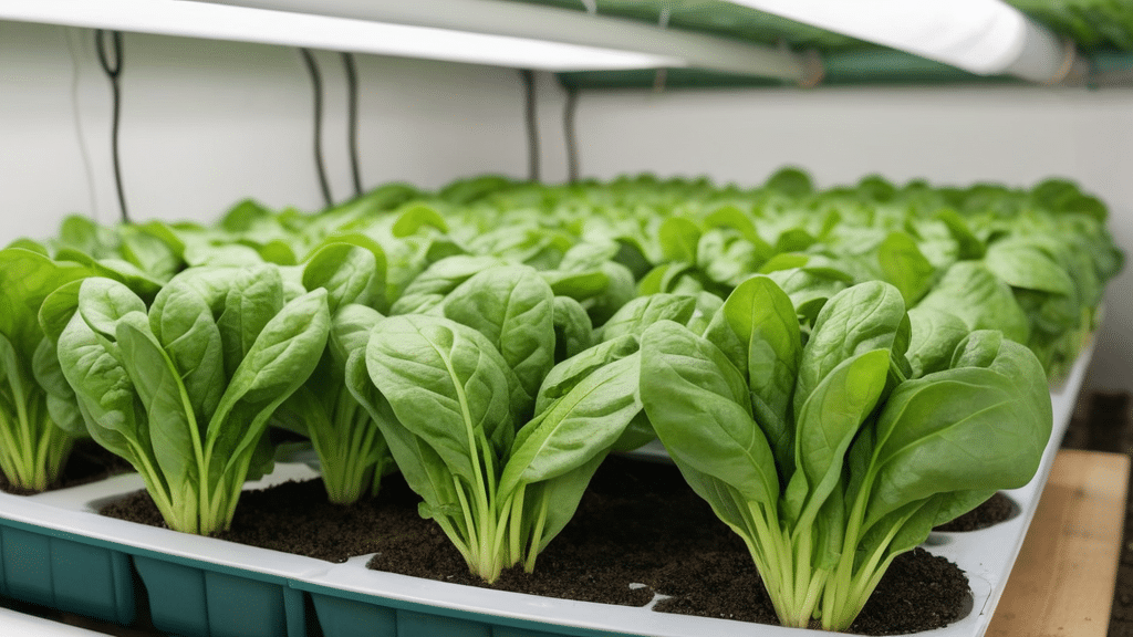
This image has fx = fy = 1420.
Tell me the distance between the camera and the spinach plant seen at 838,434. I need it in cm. That's 66.5 cm.
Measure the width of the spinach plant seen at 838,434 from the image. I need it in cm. 18.8 cm, roughly.
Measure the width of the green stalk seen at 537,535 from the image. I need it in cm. 0.5 cm wide.
